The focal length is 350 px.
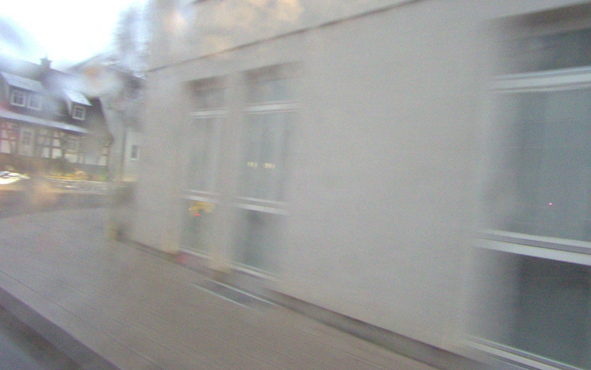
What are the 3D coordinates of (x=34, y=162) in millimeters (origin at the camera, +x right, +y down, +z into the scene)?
(-18904, -1553, 24614)

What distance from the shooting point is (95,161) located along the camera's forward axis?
28.9 metres

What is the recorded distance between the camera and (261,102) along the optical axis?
4.86m

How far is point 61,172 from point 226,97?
26642 mm

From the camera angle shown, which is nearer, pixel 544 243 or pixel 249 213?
pixel 544 243

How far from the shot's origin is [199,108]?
564 cm

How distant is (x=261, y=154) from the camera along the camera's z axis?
4852mm

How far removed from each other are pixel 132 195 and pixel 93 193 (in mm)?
11600

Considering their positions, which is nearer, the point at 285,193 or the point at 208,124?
the point at 285,193

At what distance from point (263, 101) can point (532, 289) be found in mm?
3706

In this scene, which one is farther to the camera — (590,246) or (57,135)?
(57,135)

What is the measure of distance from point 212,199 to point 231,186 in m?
0.44

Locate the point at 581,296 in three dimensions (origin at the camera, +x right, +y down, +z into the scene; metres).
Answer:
(2.27, 0.85, 2.80)

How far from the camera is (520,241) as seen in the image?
288 cm

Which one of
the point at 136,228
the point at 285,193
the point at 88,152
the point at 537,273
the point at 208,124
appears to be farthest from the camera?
the point at 88,152

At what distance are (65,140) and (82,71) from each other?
2527 cm

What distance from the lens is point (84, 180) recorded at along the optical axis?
26.0m

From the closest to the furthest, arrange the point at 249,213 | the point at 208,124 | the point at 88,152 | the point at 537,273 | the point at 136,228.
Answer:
the point at 537,273 → the point at 249,213 → the point at 208,124 → the point at 136,228 → the point at 88,152

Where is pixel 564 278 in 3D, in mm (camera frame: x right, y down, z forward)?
(2170, 731, 2843)

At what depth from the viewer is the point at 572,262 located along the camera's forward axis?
2659 millimetres

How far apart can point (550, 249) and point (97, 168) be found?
32423 millimetres

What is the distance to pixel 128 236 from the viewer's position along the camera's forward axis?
6318 millimetres

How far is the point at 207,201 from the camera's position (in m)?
5.26
